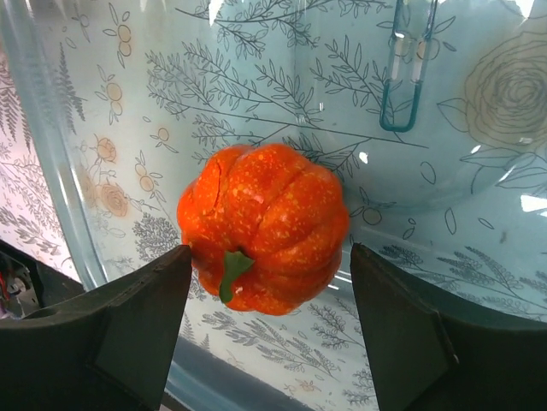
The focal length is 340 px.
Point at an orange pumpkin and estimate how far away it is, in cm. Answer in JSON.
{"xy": [262, 216], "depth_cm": 12.8}
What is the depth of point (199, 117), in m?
0.188
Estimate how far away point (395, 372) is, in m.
0.095
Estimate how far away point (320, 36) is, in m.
0.143
